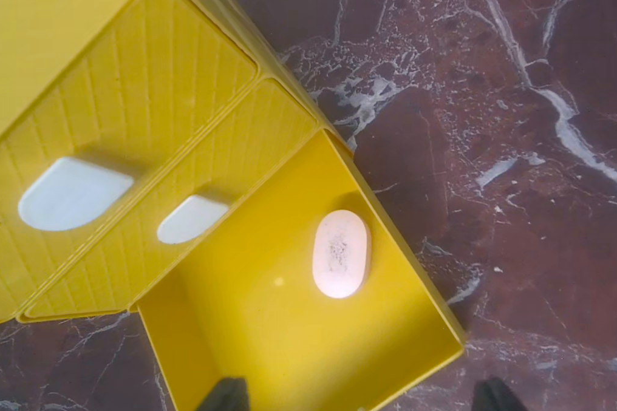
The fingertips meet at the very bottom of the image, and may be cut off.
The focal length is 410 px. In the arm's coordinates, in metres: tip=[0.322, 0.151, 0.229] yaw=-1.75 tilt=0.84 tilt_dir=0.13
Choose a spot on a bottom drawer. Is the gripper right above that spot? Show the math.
Bottom drawer: at (238, 315)
Going straight down, the gripper lands at: (444, 345)
Error right in the image ≈ -0.172 m
Error up in the image ≈ 0.015 m
Image right, in the arm's axes = (cos(yaw), sin(yaw)) = (cos(-1.75), sin(-1.75)) = (-0.178, -0.984)
Image up, in the arm's axes = (-sin(yaw), cos(yaw)) = (0.984, -0.178)
Move = error right × image right + error up × image up = -0.172 × (-0.178, -0.984) + 0.015 × (0.984, -0.178) = (0.045, 0.167) m
Goal = tip + move = (0.322, 0.151) + (0.045, 0.167) = (0.367, 0.318) m
Distance to move = √(0.045² + 0.167²) = 0.173 m
Lined up (within 0.02 m)? 0.173 ≥ 0.02, so no
